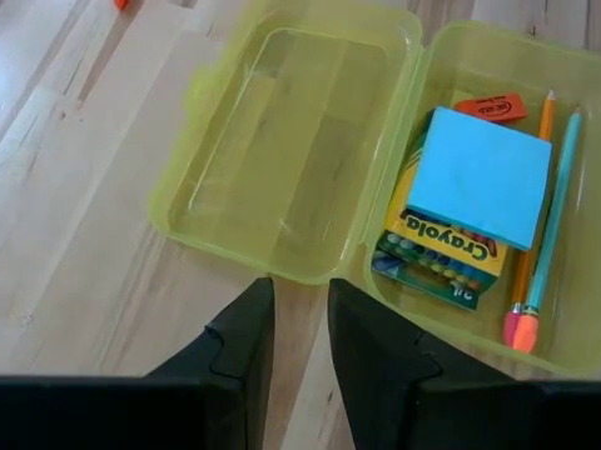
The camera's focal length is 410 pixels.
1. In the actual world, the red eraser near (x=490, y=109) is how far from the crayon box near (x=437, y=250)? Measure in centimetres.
13.1 centimetres
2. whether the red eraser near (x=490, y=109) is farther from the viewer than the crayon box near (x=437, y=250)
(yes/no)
yes
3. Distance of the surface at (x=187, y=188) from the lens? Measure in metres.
0.286 metres
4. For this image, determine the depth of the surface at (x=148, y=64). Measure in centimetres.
31.7 centimetres
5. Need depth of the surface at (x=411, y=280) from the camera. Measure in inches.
10.6 inches
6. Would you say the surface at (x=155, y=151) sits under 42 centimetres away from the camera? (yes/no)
yes
